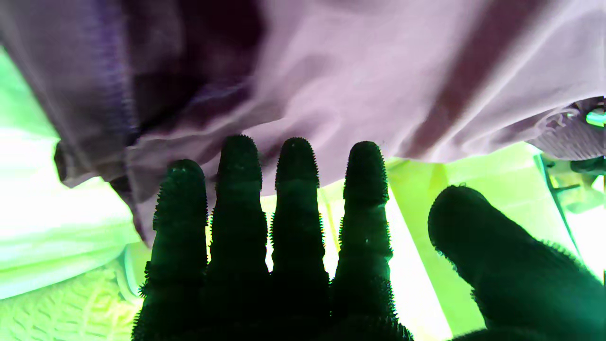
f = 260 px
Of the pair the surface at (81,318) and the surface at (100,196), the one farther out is the surface at (81,318).
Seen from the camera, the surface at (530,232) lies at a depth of 35.4 cm.
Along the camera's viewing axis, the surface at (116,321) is 45.0 cm out.
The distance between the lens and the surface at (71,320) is 42.7 cm.
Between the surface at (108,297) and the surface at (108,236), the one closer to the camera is the surface at (108,236).
